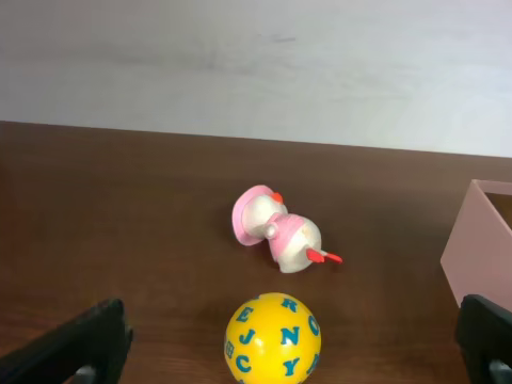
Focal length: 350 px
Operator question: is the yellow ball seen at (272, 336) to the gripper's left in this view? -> Yes.
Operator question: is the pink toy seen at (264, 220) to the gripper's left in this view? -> Yes.
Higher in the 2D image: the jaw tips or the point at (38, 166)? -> The point at (38, 166).
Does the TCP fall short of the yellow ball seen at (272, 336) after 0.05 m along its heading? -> Yes.
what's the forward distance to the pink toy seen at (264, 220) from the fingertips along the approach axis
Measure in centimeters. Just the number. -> 23.1
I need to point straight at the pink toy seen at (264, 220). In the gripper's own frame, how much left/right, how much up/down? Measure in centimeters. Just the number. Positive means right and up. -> [-3.3, -10.6]
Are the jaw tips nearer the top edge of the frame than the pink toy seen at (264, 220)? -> No.
